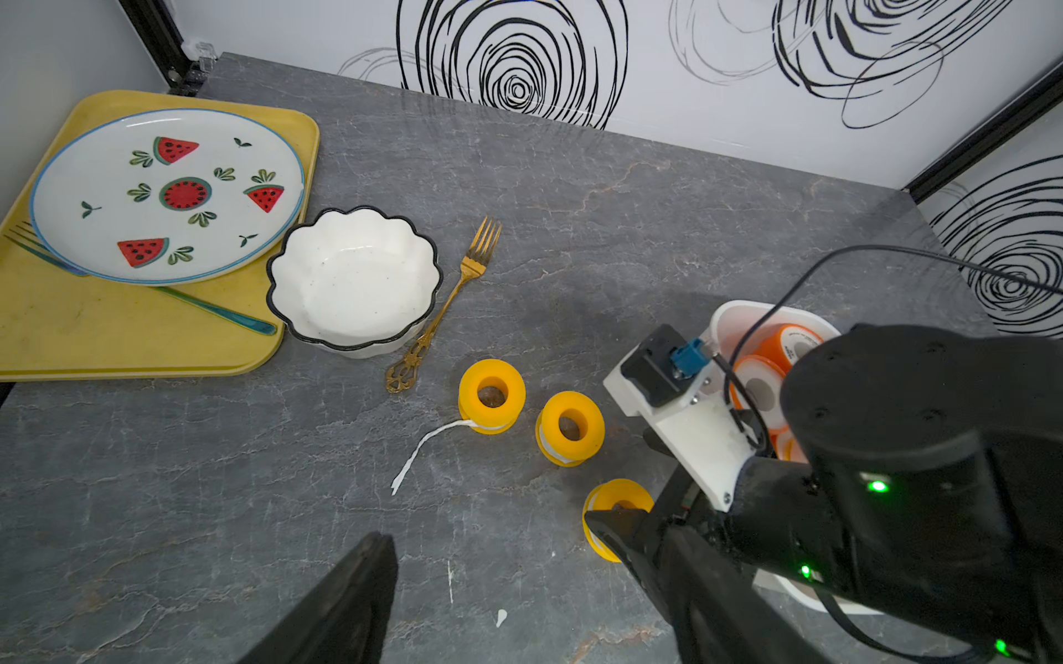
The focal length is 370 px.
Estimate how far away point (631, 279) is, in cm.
44.5
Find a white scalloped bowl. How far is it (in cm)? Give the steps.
Pixel: (356, 275)
Opposite edges: (328, 349), (377, 209)
Span in the image = √((377 − 328)² + (349 − 209)²) = 148 px
True span ≈ 13.2 cm
Depth = focal length × true span ÷ span in the image = 370 × 13.2 ÷ 148 = 33.0 cm
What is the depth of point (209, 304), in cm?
32.4
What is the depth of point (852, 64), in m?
0.531
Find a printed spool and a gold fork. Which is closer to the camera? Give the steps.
Printed spool: pixel (570, 404), depth ≈ 33.1 cm
Gold fork: pixel (478, 257), depth ≈ 40.9 cm
Depths: 33.1 < 40.9
Closer: printed spool
